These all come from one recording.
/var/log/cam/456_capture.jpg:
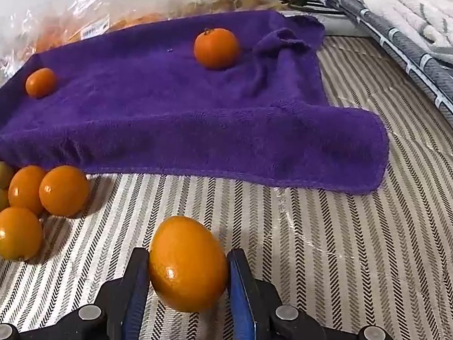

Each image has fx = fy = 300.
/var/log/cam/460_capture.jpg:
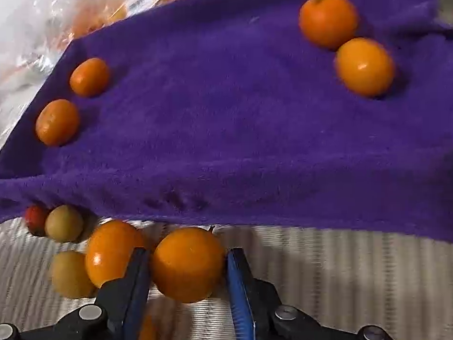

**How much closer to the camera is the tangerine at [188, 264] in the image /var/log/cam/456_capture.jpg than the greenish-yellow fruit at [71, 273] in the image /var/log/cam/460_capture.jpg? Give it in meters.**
0.037 metres

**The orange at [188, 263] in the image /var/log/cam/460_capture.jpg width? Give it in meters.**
around 0.028 metres

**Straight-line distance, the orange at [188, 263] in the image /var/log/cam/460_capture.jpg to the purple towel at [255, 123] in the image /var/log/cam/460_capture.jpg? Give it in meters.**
around 0.095 metres

